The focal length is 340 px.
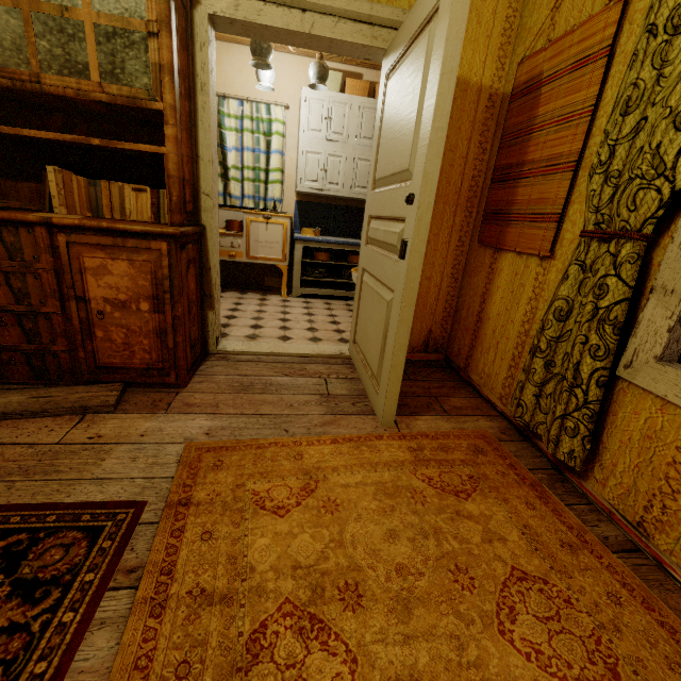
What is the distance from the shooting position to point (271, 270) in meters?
5.11

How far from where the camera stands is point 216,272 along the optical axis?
255 centimetres

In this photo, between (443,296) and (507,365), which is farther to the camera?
(443,296)

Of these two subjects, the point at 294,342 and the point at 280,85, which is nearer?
the point at 294,342

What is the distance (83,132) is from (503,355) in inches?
115

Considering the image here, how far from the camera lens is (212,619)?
3.13 feet

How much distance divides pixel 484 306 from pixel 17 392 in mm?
2902

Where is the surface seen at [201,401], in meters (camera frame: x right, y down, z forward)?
(-0.82, 0.36, 2.01)

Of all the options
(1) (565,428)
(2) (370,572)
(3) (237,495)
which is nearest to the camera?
(2) (370,572)

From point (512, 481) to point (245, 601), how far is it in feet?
4.13

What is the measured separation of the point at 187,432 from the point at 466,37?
2946 millimetres

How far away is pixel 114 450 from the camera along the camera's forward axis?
156 cm

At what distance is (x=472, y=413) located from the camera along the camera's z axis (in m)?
2.21

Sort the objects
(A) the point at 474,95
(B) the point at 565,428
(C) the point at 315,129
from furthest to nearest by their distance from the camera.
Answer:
1. (C) the point at 315,129
2. (A) the point at 474,95
3. (B) the point at 565,428

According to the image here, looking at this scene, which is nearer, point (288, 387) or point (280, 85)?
point (288, 387)

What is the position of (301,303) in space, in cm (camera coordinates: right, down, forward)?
(-50, -47, 440)

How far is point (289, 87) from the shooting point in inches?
171

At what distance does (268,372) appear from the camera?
8.05ft

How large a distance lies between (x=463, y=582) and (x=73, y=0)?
9.47ft

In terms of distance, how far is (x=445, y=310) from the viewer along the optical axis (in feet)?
9.41

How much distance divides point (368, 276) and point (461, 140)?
3.83ft

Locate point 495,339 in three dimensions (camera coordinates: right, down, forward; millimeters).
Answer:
(1055, -4, 2320)

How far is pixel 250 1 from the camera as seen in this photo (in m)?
1.96
